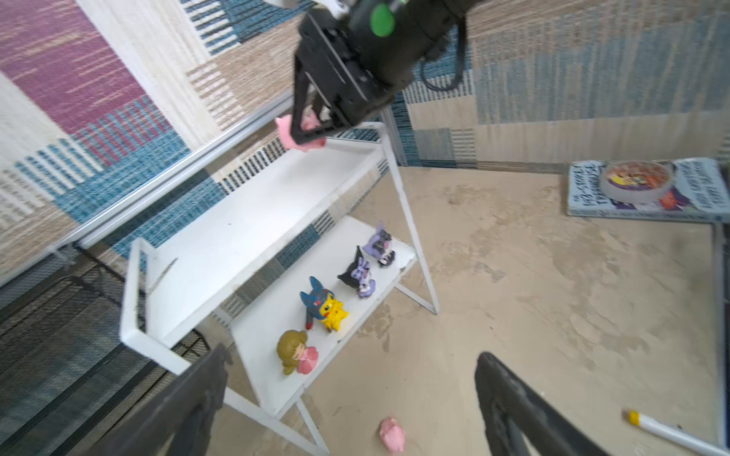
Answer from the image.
> What distance along the pointing axis separates the jaws from the doll @ <297, 355>?
[a] 15.0 centimeters
[b] 9.0 centimeters
a
> What distance along the pointing axis separates the jaws from the pink pig @ <391, 431>?
[a] 13.2 centimeters
[b] 97.0 centimeters
[c] 25.7 centimeters
[d] 49.9 centimeters
a
> Where is the pink pig @ <391, 431> vertically relative to where my hand is pointing, in the wrist camera image?
[a] 31.6 centimeters up
[b] 31.6 centimeters down
b
> Which side would I find the pink pig @ <391, 431> on relative to my fingers, left or right?
[a] right
[b] left
a
